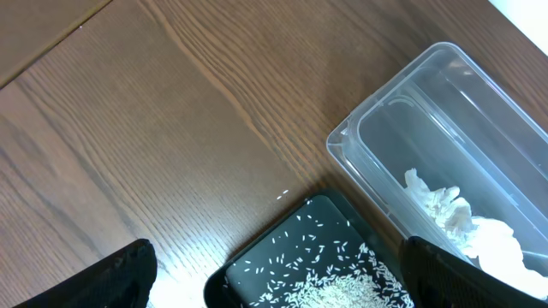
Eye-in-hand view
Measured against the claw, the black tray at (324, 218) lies right.
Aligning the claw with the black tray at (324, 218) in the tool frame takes 5.9 cm right and 14.4 cm down.
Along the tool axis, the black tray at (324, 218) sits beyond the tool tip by 19.5 cm.
